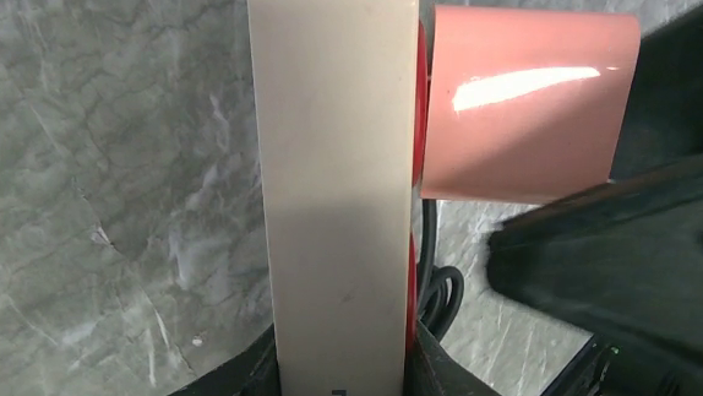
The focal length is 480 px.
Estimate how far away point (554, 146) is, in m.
0.104
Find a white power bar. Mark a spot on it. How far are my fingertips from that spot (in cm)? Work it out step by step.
Where the fingertips would meet: pixel (355, 327), depth ≈ 14.9 cm
White power bar: pixel (333, 34), depth ≈ 7.9 cm
Ahead = object depth - fingertip depth = 7.9 - 14.9 = -7.0 cm
Right of the fingertips ≈ -0.1 cm
Down from the fingertips ≈ -5.7 cm
Straight-line distance = sqrt(ahead^2 + right^2 + down^2) = sqrt((-7.0)^2 + (-0.1)^2 + (-5.7)^2) = 9.0 cm
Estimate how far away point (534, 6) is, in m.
0.267
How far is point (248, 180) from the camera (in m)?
0.185
